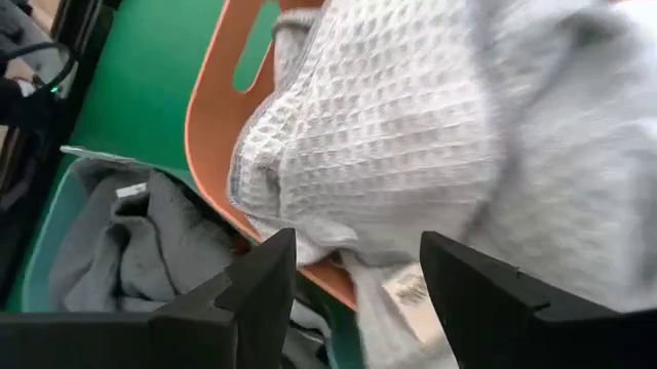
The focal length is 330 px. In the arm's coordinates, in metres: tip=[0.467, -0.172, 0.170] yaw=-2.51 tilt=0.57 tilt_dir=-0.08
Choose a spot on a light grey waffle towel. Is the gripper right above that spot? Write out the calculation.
Light grey waffle towel: at (363, 173)
Where the gripper would land: (391, 231)
Gap right in the image ≈ -0.008 m
Gap up in the image ≈ 0.023 m
Image right, in the arm's axes = (cos(yaw), sin(yaw)) = (cos(-2.51), sin(-2.51)) = (-0.807, -0.590)
Image up, in the arm's axes = (-sin(yaw), cos(yaw)) = (0.590, -0.807)
Move = gap right × image right + gap up × image up = -0.008 × (-0.807, -0.590) + 0.023 × (0.590, -0.807) = (0.020, -0.014) m
Goal = tip + move = (0.467, -0.172) + (0.020, -0.014) = (0.487, -0.186) m
Distance to move = √(0.020² + (-0.014)²) = 0.024 m
Lined up (within 0.02 m)? 0.024 ≥ 0.02, so no
